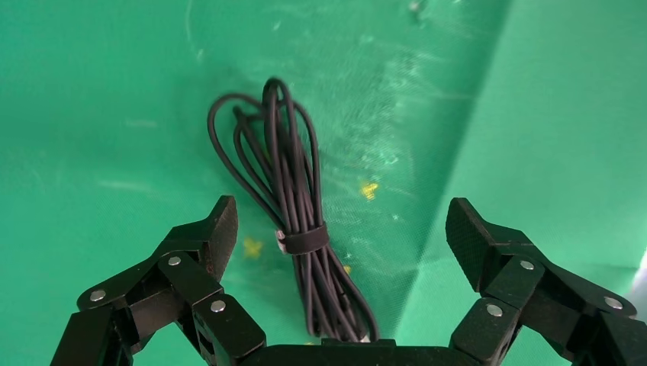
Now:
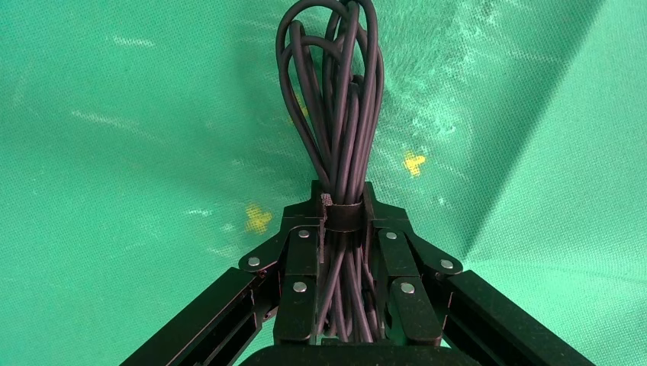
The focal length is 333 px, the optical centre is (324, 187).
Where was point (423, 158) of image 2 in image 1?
[376, 185]
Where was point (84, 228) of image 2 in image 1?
[111, 270]
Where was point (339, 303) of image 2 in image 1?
[321, 307]
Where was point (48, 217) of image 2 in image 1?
[81, 265]
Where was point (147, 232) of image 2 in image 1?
hidden
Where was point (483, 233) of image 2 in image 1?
[433, 238]
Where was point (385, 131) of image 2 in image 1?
[343, 168]
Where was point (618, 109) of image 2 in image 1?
[524, 128]
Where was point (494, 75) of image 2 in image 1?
[422, 114]
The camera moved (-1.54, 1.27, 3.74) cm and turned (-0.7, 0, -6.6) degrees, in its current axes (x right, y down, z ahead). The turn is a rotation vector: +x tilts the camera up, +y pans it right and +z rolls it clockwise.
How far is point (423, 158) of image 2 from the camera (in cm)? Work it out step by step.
Match in image 1: (376, 185)
Lens distortion: small
Corrected for the turn = (376, 185) rotated by (0.7, 0, 6.6) degrees = (376, 187)
Parallax in x = 376 - 423 = -47 px
Pixels from centre = 376 - 324 = 52 px
Depth = (focal length * move right - pixels from centre * move ahead) / parallax = (333 * (-1.54) - 52 * 3.74) / (-47) = (-512.82 - 194.48) / (-47) = -707.3 / (-47) = 15.0 cm
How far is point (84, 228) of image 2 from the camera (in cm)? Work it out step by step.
Match in image 1: (111, 270)
Lens distortion: small
Corrected for the turn = (111, 270) rotated by (0.7, 0, 6.6) degrees = (104, 241)
Parallax in x = 104 - 84 = 20 px
Pixels from centre = 104 - 324 = -220 px
Depth = (focal length * move right - pixels from centre * move ahead) / parallax = (333 * (-1.54) - (-220) * 3.74) / 20 = (-512.82 - (-822.8)) / 20 = 309.98 / 20 = 15.5 cm
